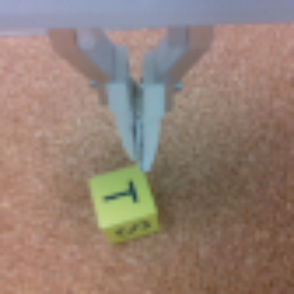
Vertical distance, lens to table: 24 cm
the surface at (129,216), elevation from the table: 3 cm
